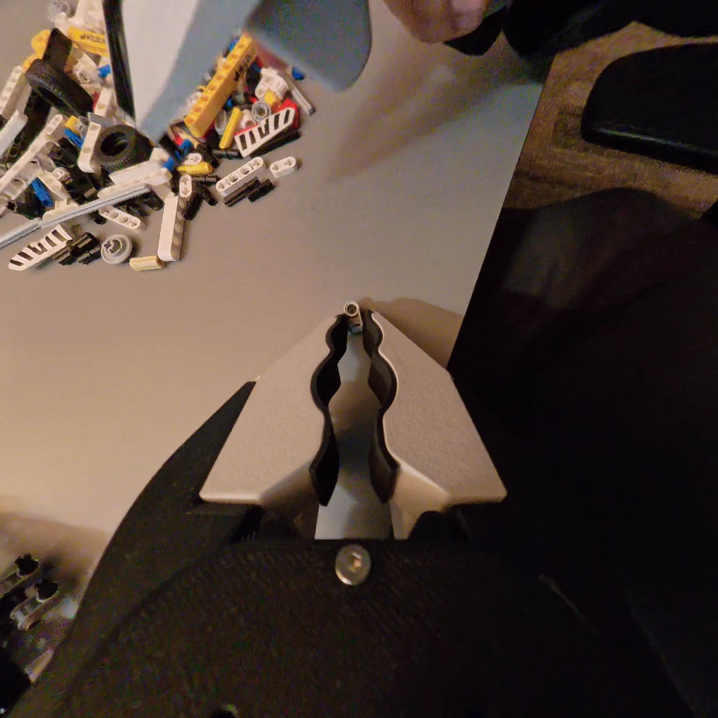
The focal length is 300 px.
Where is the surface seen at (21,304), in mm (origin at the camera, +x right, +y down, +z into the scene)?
(-200, -32, 178)

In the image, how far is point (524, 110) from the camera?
0.16m

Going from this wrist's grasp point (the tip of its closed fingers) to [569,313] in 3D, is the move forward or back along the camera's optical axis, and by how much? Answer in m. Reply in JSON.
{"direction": "forward", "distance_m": 0.045}

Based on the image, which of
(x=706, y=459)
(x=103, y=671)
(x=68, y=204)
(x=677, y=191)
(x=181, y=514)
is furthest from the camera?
(x=677, y=191)

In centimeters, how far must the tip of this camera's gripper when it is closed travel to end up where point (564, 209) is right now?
20.8

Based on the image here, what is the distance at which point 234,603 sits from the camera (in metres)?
0.05

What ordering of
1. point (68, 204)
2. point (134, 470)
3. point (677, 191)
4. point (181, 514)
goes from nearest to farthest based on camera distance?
point (181, 514) < point (134, 470) < point (68, 204) < point (677, 191)

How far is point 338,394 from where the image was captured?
5.71 inches

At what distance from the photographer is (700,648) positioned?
0.09m

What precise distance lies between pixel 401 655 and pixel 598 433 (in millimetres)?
128

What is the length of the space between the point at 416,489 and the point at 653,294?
0.17 meters

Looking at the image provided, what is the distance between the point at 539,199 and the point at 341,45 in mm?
1047

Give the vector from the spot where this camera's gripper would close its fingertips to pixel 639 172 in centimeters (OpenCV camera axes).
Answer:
(81.3, -52.5, 72.0)

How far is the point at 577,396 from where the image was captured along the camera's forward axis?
0.449 ft

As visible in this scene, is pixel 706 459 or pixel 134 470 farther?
pixel 134 470

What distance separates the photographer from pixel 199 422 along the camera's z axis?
15.1 centimetres

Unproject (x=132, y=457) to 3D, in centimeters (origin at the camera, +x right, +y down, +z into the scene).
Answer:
(-11.4, 4.9, 15.1)

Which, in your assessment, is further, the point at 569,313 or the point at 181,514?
the point at 569,313

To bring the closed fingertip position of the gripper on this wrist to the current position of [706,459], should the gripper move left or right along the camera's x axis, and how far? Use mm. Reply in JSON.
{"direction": "right", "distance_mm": 118}

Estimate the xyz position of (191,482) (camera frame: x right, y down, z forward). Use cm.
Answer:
(-3.7, 2.7, 6.7)

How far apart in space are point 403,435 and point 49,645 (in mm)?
198

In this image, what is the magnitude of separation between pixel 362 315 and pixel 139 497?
0.361ft

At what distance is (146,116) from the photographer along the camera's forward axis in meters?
0.09

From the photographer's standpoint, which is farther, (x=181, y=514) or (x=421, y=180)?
(x=421, y=180)

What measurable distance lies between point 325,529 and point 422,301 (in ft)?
0.38

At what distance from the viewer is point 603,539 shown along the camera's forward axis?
0.11 m

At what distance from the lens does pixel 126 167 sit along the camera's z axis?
0.580 feet
